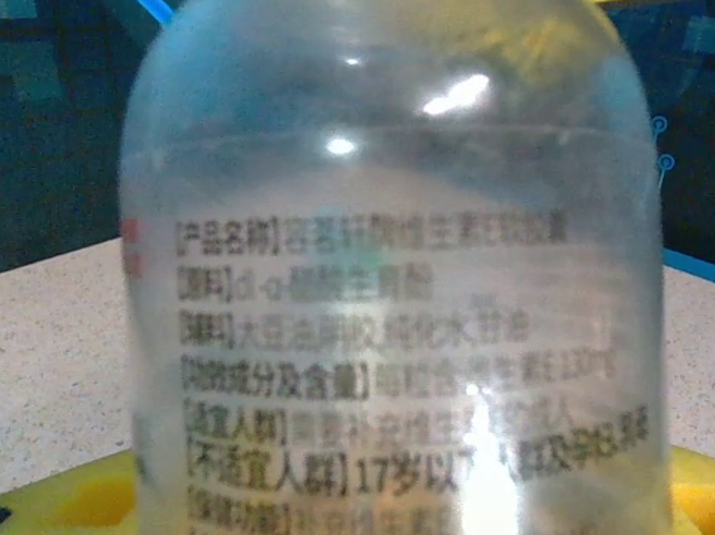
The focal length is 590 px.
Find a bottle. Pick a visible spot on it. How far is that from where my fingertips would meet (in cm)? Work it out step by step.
Where the fingertips would meet: at (417, 454), depth: about 9.3 cm
Bottle: at (390, 182), depth: about 4.9 cm
Forward = object depth - fingertip depth = 4.9 - 9.3 = -4.4 cm
Right of the fingertips: about -0.3 cm
Down from the fingertips: about -3.9 cm
Distance = sqrt(forward^2 + right^2 + down^2) = sqrt((-4.4)^2 + (-0.3)^2 + (-3.9)^2) = 5.9 cm
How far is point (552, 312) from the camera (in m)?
0.050
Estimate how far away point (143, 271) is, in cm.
5.4
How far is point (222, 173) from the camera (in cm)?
5.0
